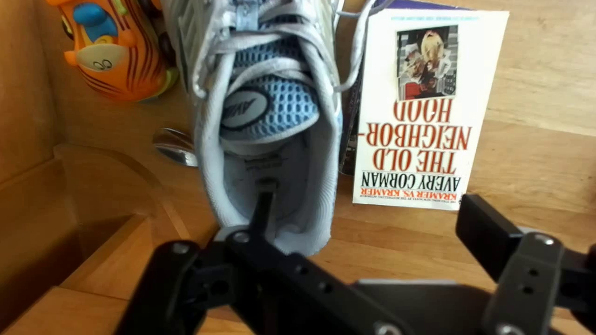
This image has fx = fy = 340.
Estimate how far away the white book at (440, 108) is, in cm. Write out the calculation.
True size ~ 10.6 cm
Endpoints: (360, 98), (484, 114)
Apparent size = sqrt((484 - 360)**2 + (114 - 98)**2) = 125 px
Depth = focal length * true size / apparent size = 340 * 10.6 / 125 = 28.8 cm
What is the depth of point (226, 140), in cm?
16.9
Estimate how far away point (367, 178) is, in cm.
32.8
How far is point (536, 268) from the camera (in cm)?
9.3
